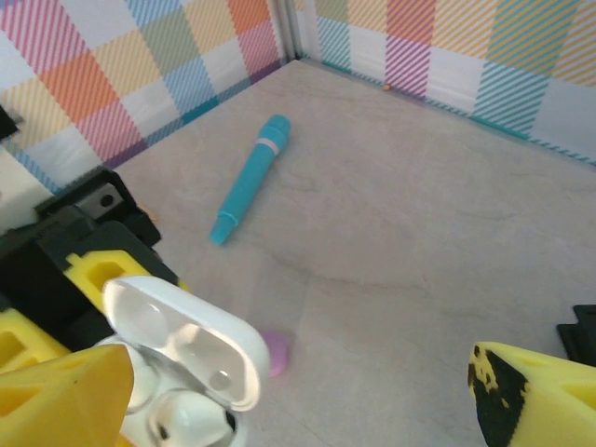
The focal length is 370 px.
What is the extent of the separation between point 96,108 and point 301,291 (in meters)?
0.495

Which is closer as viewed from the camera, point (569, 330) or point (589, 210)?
point (569, 330)

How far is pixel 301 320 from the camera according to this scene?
0.393 m

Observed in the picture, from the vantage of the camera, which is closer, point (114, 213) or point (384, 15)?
point (114, 213)

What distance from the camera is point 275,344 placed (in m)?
0.377

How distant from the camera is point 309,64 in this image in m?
0.751

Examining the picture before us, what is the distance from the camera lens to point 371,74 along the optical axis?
27.08 inches

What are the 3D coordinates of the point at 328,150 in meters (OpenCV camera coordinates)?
(0.053, -0.115, 0.565)

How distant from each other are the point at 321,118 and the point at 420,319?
38.2cm

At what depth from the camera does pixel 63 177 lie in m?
0.654

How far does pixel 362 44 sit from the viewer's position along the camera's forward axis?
0.661 meters

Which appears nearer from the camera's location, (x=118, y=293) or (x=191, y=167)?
(x=118, y=293)

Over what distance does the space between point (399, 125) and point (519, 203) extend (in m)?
0.216

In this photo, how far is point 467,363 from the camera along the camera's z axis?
33.5 centimetres

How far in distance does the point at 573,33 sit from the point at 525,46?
0.051 m

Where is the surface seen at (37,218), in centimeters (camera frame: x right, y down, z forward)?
(-10.4, -0.3, 14.8)

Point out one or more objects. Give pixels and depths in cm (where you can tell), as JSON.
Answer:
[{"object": "lilac bud", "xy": [277, 352]}, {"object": "teal pen", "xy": [250, 177], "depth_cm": 51.3}]

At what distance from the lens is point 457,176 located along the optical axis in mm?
482
